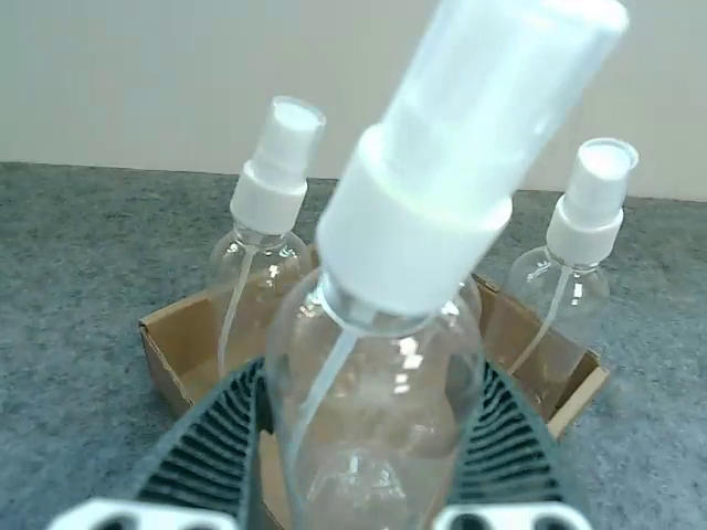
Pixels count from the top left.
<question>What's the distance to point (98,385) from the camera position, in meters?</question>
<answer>0.240</answer>
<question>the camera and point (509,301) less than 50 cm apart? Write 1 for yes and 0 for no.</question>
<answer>1</answer>
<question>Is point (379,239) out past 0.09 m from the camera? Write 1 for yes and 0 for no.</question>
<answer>0</answer>
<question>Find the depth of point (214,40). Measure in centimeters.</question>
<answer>34.6</answer>
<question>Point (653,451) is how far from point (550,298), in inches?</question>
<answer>4.5</answer>
